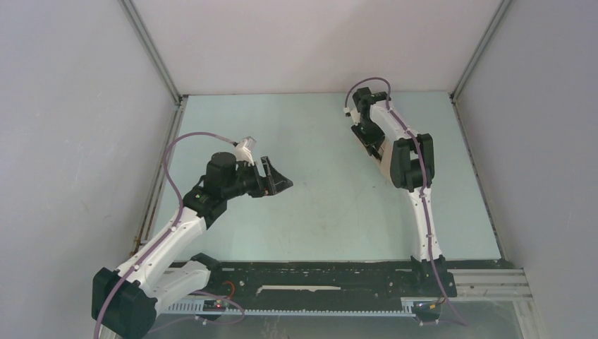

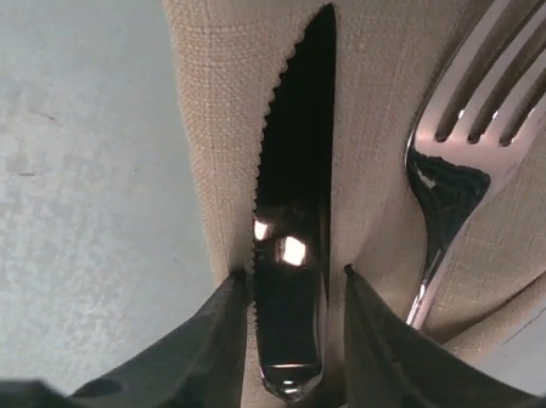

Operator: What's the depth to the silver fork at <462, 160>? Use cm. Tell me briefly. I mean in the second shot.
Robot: It's about 12.9 cm away.
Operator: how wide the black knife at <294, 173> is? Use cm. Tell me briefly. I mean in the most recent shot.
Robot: roughly 1.8 cm
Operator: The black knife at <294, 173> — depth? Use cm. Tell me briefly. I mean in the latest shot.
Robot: Approximately 12.0 cm.
